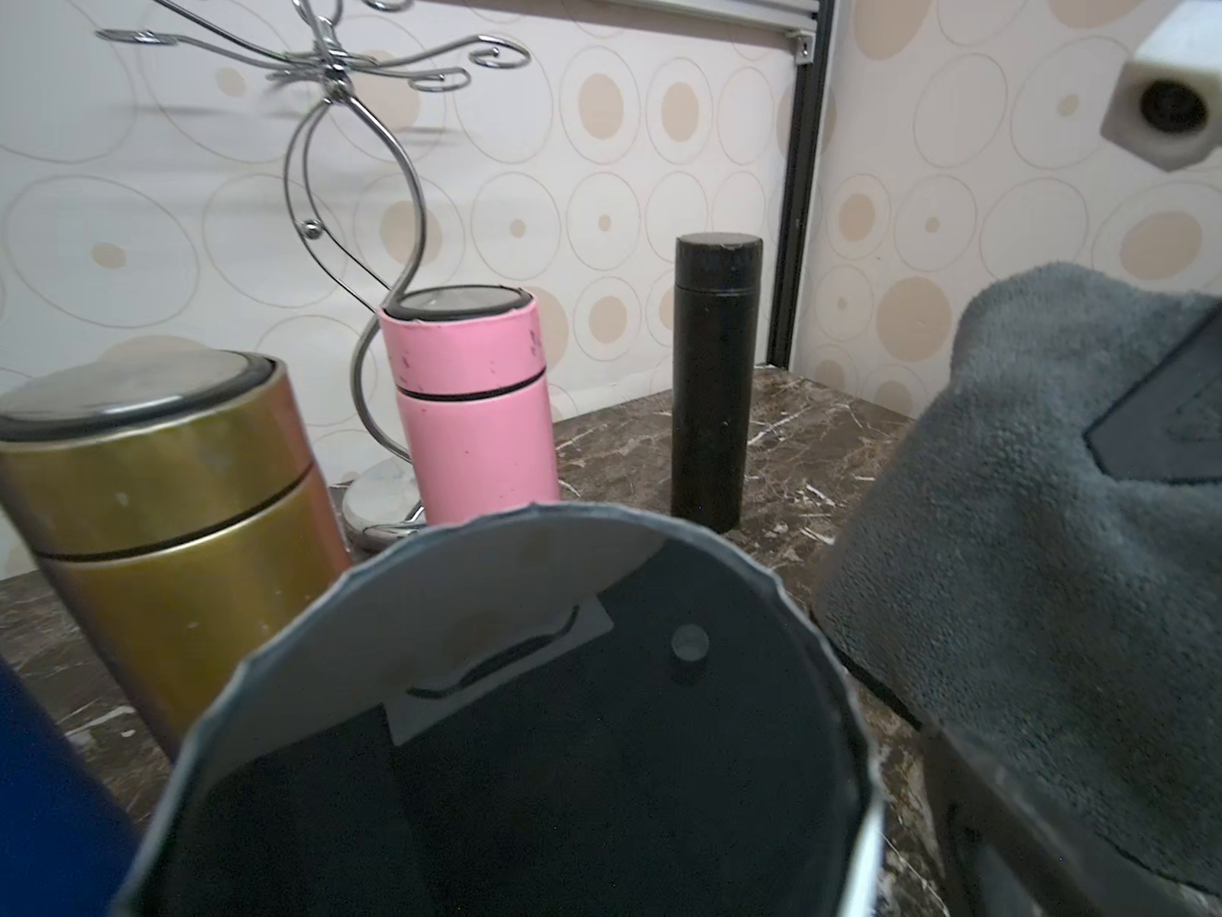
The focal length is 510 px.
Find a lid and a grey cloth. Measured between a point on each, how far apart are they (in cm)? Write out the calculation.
Lid: pixel (443, 303), depth ≈ 20.4 cm
Grey cloth: pixel (1155, 638), depth ≈ 11.8 cm
Offset in the image plane ≈ 22.4 cm
Depth offset = 20.4 - 11.8 = 8.6 cm
Straight-line distance = sqrt(offset in the image plane^2 + depth offset^2) = sqrt(22.4^2 + 8.6^2) = 24.0 cm
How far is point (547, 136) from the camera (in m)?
0.55
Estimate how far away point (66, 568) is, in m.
0.12
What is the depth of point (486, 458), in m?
0.21
